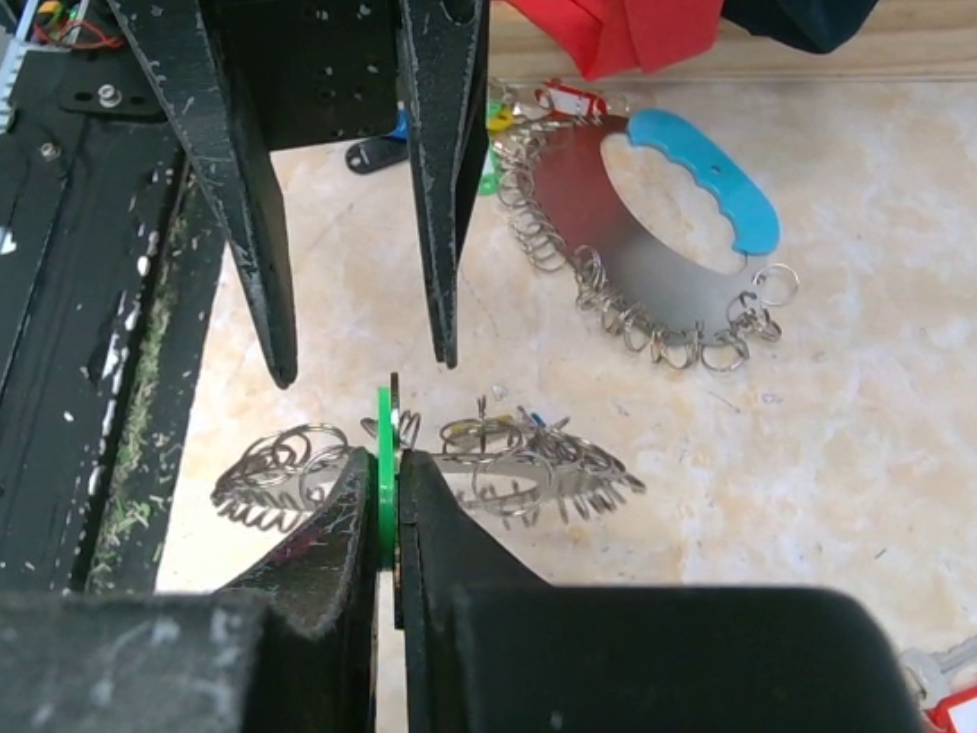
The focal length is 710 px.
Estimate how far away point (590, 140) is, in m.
0.427
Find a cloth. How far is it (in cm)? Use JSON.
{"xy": [626, 2], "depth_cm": 34.5}
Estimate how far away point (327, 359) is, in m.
0.387
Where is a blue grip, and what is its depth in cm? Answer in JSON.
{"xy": [655, 128], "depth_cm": 42.9}
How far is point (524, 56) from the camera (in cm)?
42.3
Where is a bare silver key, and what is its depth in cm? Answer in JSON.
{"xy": [933, 669], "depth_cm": 32.9}
